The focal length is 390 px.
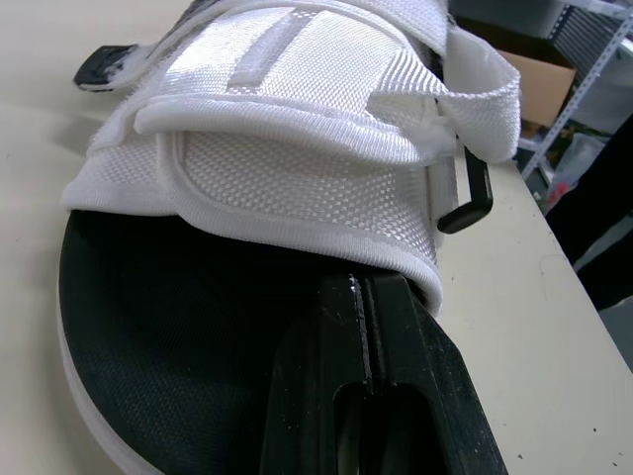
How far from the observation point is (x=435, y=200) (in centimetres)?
9.4

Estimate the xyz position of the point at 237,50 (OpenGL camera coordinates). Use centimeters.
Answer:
(-1.8, 4.3, -8.9)

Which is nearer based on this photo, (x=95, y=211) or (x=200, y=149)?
(x=200, y=149)

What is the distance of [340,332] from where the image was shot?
6.3 centimetres

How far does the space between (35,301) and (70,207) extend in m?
0.026

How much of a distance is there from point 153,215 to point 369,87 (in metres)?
0.058

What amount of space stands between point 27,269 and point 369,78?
4.06 inches

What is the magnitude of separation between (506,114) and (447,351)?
0.051 meters

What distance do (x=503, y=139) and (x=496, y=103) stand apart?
1.0 centimetres

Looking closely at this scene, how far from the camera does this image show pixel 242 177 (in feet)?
0.266

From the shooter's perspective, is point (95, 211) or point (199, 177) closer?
point (199, 177)

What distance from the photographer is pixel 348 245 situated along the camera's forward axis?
77 millimetres

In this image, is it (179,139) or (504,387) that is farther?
(504,387)

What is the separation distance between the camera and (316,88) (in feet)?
0.266

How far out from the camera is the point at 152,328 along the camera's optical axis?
9.3cm

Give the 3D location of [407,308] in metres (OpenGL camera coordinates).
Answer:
(0.016, -0.012, -0.067)

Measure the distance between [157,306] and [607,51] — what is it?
4.163 ft

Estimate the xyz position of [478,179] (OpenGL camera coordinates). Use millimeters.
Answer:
(36, 13, -88)

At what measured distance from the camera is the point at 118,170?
0.101 meters

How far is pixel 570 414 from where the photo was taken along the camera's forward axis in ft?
0.381

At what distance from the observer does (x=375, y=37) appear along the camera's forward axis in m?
0.100
